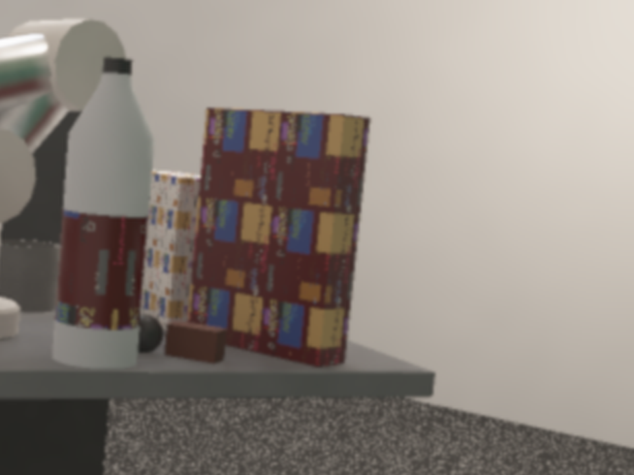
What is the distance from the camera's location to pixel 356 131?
127.3 cm

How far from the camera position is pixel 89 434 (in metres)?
2.222

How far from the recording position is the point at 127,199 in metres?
1.124

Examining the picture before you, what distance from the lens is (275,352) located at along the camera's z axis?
1302 mm

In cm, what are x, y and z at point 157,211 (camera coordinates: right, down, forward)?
(-19.9, -3.3, 143.6)

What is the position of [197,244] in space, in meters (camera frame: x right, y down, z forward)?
(-0.142, 0.008, 1.366)

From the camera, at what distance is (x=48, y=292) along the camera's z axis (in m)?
1.442

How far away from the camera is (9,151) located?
47.36 inches

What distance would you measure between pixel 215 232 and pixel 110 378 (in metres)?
0.278

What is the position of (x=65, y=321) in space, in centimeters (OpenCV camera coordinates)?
(-25.2, 8.4, 113.4)

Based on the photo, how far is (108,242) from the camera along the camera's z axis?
1.121 metres

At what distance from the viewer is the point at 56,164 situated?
2127 mm

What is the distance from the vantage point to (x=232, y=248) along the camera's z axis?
1.336 metres
